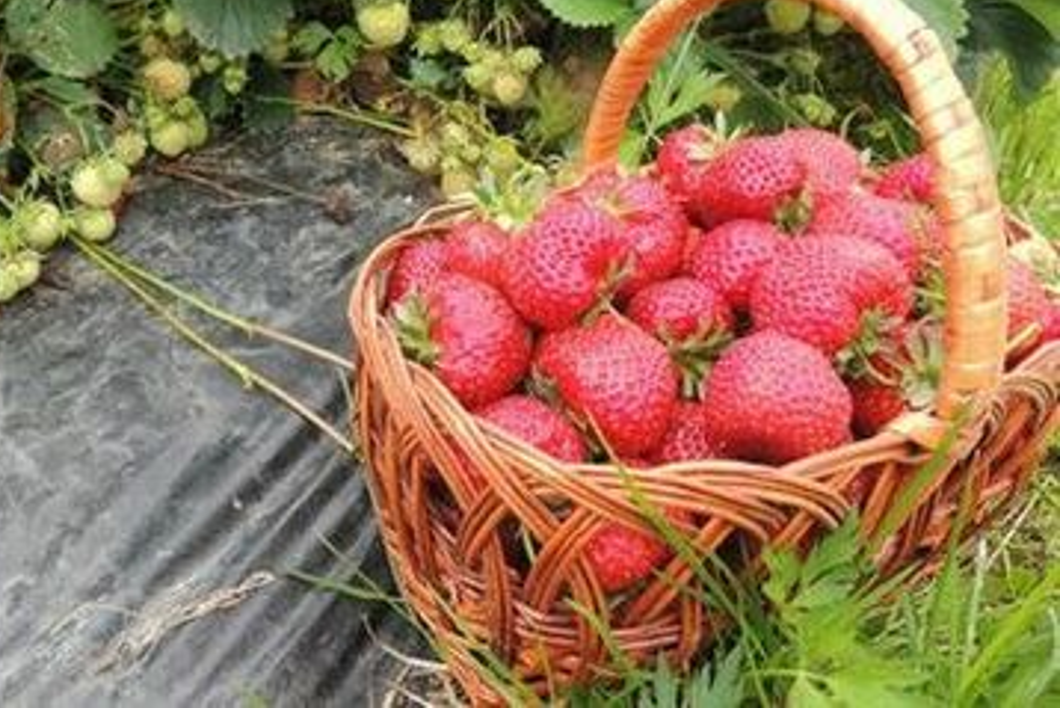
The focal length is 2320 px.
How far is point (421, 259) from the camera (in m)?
0.73
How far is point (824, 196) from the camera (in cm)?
72.8
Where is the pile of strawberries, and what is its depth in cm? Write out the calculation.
Position in the image: (694, 309)
Endpoints: (404, 345), (1025, 268)
Size in the image = sqrt((1025 - 404)^2 + (345 - 268)^2) = 626 px
True size ≈ 18.4 cm
Depth = focal length * true size / size in the image = 2320 * 18.4 / 626 = 68.2 cm
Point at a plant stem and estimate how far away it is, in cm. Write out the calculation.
Position in the image: (220, 354)
Endpoints: (75, 241), (353, 451)
Size in the image = sqrt((353 - 75)^2 + (451 - 241)^2) = 348 px
True size ≈ 12.4 cm
Depth = focal length * true size / size in the image = 2320 * 12.4 / 348 = 82.7 cm
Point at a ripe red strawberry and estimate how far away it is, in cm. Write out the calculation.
Position in the image: (827, 291)
Endpoints: (750, 303), (907, 279)
Size in the image = sqrt((907 - 750)^2 + (303 - 279)^2) = 159 px
True size ≈ 4.6 cm
Depth = focal length * true size / size in the image = 2320 * 4.6 / 159 = 67.1 cm
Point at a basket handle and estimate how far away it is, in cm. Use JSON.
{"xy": [928, 114], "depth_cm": 64.7}
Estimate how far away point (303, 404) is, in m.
0.82
